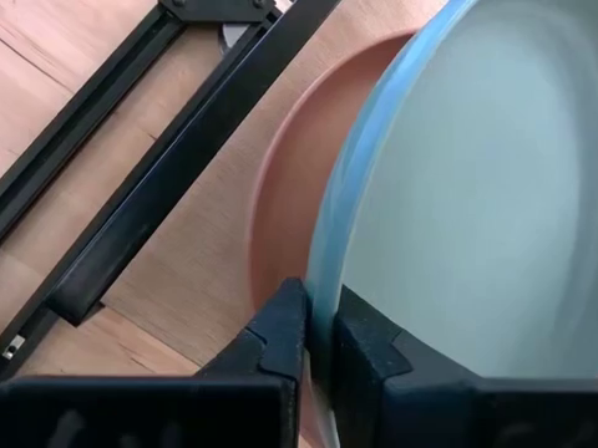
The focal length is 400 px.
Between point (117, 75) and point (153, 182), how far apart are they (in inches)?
7.78

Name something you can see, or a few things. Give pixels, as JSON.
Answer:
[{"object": "salmon plate", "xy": [283, 200]}]

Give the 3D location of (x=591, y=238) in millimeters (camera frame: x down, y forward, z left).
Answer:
(7, 203, -143)

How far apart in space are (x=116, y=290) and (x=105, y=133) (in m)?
0.174

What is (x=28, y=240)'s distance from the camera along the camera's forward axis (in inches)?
9.71

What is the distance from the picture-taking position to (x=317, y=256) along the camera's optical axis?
0.296 feet

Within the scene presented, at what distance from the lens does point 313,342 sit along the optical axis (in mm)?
90

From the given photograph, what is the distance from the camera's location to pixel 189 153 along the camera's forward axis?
118mm

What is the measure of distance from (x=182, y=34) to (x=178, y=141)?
21.4 centimetres

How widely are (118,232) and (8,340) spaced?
0.602 feet

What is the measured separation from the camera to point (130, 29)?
0.910 ft

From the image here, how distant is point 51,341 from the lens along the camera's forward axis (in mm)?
250

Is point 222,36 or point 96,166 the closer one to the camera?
point 96,166

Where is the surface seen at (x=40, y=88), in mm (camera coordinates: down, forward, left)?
(-88, 253, 168)

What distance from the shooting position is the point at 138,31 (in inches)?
10.91

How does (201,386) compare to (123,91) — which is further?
(123,91)

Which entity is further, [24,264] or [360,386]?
[24,264]

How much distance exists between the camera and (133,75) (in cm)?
27.4
